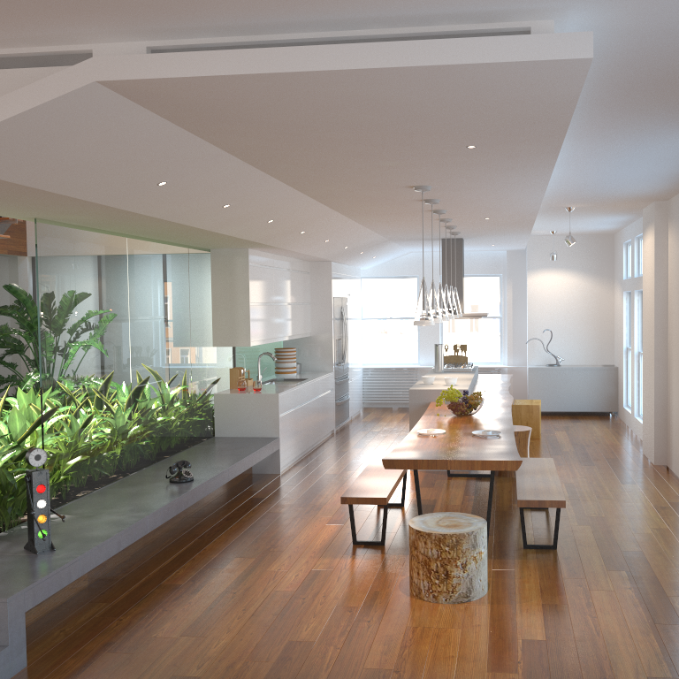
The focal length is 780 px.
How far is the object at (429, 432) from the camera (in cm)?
598.1
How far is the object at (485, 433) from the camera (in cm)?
588.6
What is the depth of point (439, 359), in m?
9.756
